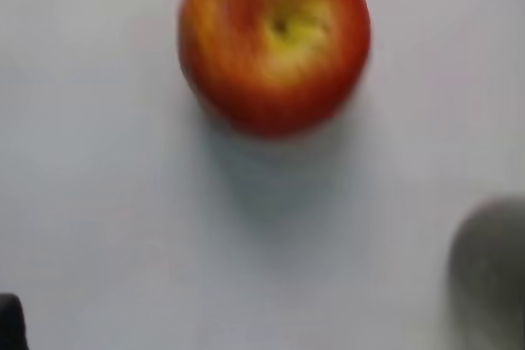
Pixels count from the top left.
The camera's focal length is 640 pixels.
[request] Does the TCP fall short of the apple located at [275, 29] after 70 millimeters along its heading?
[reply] Yes.
